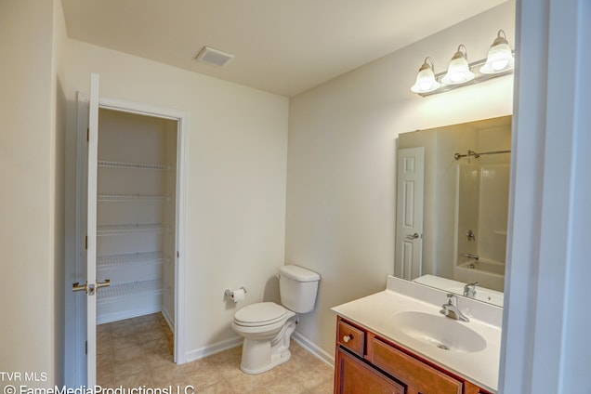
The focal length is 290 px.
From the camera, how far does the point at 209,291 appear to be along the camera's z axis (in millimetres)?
2556

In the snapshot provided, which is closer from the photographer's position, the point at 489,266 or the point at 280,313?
the point at 489,266

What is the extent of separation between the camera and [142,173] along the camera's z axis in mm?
3334

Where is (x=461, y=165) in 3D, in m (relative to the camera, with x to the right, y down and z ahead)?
(0.94, -0.18, 1.65)

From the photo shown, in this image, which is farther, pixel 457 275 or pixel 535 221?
pixel 457 275

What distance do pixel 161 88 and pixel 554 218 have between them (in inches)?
98.3

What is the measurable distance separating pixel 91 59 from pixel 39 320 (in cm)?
166

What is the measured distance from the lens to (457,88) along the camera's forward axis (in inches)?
64.8

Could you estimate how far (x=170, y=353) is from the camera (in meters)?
2.55

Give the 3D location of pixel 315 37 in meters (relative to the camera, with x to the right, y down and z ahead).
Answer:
(0.13, -1.00, 1.83)

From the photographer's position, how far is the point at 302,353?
8.55ft

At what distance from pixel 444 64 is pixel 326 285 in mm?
1838

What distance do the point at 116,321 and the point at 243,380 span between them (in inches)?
71.5

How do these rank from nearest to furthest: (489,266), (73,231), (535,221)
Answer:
1. (535,221)
2. (489,266)
3. (73,231)

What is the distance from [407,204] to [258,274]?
161 cm

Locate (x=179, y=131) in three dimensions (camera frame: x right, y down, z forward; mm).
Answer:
(-937, -531, 2359)

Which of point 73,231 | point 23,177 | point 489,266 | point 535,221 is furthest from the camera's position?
point 73,231

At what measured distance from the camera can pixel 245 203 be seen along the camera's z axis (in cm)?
273

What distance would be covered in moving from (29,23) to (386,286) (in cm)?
236

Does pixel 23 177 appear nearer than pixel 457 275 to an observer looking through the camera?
Yes

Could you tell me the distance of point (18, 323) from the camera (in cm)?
125

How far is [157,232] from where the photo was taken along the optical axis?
11.3ft

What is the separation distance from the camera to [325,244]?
2510mm
